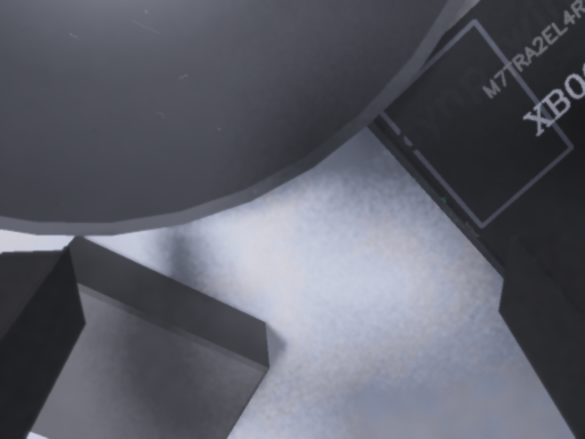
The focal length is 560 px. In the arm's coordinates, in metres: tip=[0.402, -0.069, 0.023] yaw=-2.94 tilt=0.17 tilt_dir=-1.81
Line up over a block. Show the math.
Block: at (151, 357)
Going straight down, the gripper lands at: (271, 187)
Error right in the picture ≈ -0.037 m
Error up in the picture ≈ -0.039 m
Picture right, in the arm's axes = (cos(yaw), sin(yaw)) = (cos(-2.94), sin(-2.94)) = (-0.980, -0.200)
Picture up, in the arm's axes = (-sin(yaw), cos(yaw)) = (0.200, -0.980)
Move = error right * picture right + error up * picture up = -0.037 * (-0.980, -0.200) + (-0.039) * (0.200, -0.980) = (0.028, 0.046) m
Goal = tip + move = (0.402, -0.069) + (0.028, 0.046) = (0.430, -0.023) m
Distance to move = sqrt(0.028^2 + 0.046^2) = 0.054 m
Lined up before the move (within 0.02 m)? 0.054 >= 0.02, so no
